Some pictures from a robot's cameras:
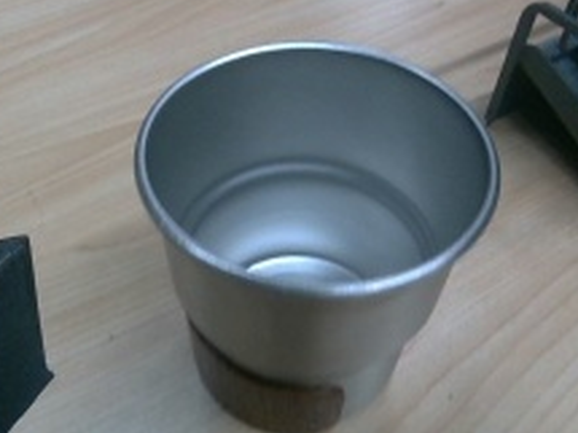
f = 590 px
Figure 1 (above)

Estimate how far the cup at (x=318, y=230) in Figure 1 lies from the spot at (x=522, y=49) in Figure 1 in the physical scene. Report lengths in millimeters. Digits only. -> 112
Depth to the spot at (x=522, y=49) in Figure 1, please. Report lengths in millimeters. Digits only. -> 232
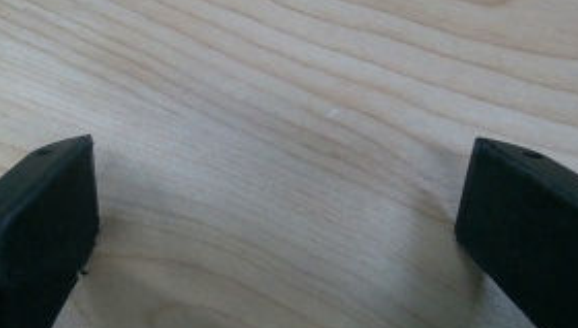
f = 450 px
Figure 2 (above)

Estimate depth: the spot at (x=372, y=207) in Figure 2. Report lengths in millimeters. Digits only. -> 108
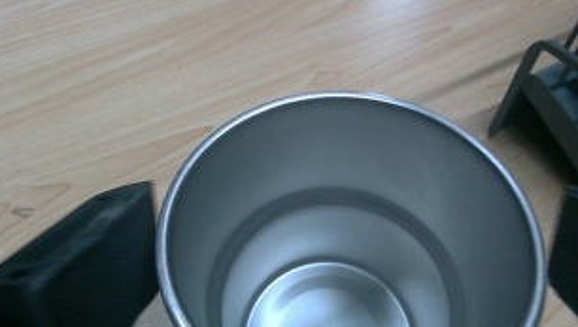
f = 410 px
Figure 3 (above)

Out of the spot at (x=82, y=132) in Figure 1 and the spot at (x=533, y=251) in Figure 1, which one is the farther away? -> spot at (x=82, y=132) in Figure 1
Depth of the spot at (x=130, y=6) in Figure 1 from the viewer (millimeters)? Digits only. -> 320
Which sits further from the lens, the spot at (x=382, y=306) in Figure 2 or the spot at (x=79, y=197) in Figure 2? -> spot at (x=382, y=306) in Figure 2
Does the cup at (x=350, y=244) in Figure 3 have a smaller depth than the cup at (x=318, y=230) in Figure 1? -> Yes.
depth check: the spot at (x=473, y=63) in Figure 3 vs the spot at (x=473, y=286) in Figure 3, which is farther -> spot at (x=473, y=63) in Figure 3
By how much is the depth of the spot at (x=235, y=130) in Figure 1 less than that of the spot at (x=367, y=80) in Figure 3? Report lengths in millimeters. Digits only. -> 80
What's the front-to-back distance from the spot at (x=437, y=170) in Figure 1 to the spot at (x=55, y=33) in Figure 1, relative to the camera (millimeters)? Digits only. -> 148
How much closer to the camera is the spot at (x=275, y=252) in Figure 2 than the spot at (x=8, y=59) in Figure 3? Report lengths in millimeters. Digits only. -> 161
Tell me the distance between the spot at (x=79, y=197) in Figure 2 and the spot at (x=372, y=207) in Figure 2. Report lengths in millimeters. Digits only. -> 64
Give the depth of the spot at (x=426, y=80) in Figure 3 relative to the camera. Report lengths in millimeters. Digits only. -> 242
